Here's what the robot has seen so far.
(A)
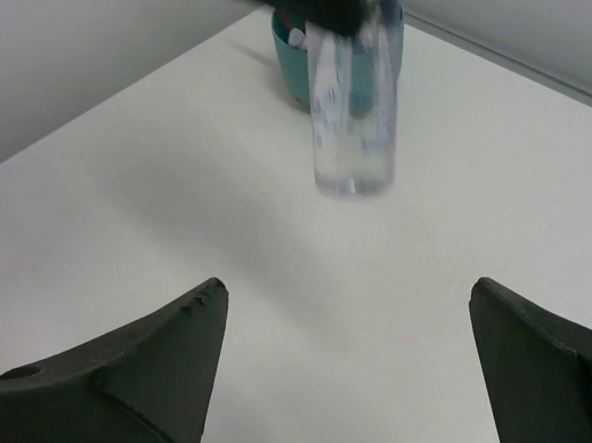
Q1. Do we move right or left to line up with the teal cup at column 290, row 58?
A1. left

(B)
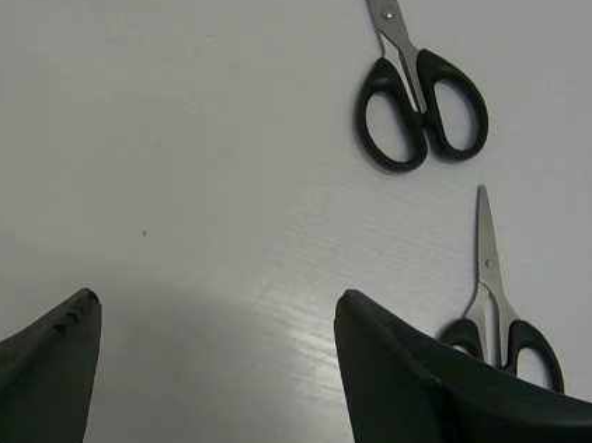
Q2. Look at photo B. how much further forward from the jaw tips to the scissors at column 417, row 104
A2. 14.3 cm

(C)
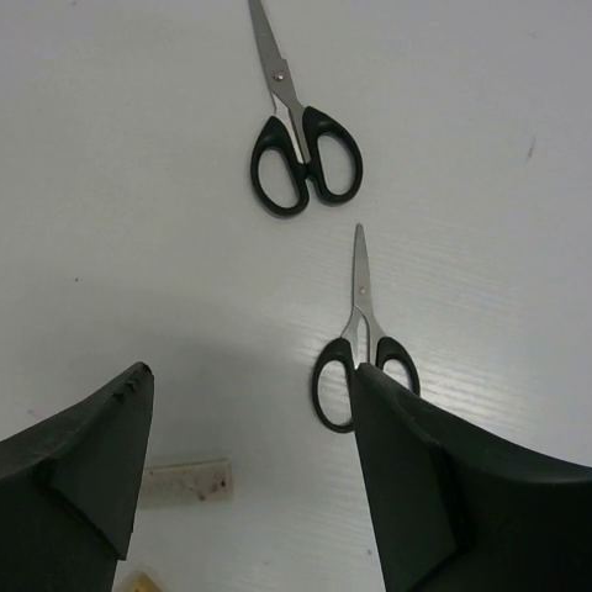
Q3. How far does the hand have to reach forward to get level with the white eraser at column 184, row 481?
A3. 1.7 cm

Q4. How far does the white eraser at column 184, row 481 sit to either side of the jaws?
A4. left 3.6 cm

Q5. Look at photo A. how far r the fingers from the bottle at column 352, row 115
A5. 6.0 cm

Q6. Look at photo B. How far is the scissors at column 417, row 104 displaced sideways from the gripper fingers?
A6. right 10.0 cm

